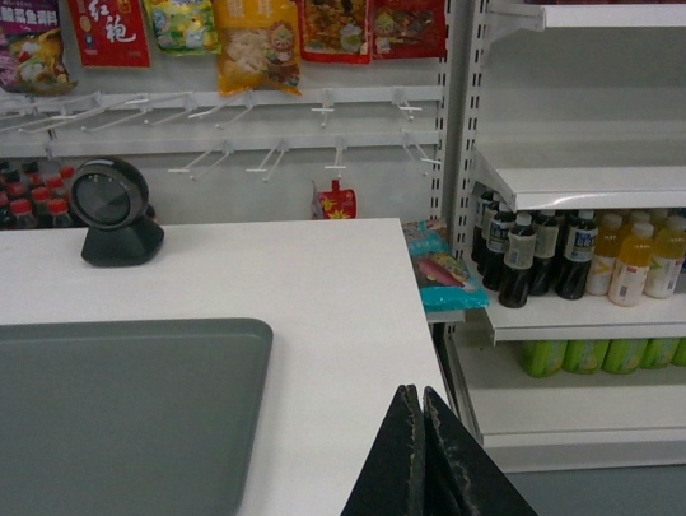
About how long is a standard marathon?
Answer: A standard marathon is about 42.2 kilometres long.
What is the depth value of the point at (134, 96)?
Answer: 1.111 meters
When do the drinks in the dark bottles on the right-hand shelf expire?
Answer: The photo can't tell us when those drinks expire.
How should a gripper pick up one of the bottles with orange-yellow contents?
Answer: Grip it gently around the body and keep it upright, taking care not to knock over the bottles next to it.
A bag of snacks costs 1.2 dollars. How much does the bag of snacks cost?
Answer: The bag of snacks costs 1.2 dollars.
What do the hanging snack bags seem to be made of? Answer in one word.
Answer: Plastic
